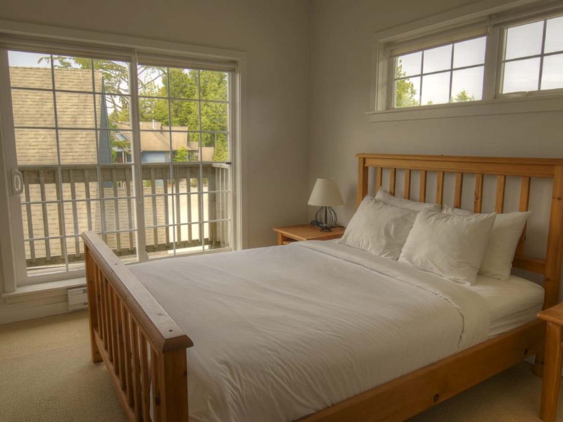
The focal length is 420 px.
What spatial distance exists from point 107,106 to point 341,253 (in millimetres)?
2162

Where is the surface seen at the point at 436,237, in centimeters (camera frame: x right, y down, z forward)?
(89, 15, 241)

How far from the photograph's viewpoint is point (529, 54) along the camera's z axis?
2518mm

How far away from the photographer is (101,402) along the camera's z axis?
2191mm

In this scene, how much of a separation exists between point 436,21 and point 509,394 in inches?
94.3

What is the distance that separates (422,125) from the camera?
121 inches

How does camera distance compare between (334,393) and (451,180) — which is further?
(451,180)

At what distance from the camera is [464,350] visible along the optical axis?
1962 mm

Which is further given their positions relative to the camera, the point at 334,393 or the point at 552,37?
the point at 552,37

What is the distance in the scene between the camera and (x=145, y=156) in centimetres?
354

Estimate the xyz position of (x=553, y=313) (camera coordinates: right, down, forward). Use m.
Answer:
(1.28, 0.48, 1.96)

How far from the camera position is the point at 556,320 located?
6.24 ft

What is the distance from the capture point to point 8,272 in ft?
10.0

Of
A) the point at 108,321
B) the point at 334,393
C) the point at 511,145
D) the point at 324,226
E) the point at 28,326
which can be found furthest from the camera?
the point at 324,226

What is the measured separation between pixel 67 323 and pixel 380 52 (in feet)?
10.4

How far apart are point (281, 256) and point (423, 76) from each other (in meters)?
1.74

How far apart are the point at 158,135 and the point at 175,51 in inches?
27.6

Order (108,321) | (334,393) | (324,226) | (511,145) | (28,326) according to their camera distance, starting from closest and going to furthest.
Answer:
(334,393), (108,321), (511,145), (28,326), (324,226)

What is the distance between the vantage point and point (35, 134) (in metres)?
3.13

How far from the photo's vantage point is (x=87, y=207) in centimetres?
339

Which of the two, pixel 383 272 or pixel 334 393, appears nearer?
pixel 334 393

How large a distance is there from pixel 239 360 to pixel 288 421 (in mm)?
274

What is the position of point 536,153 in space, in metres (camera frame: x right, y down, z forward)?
(1.49, -0.34, 2.45)
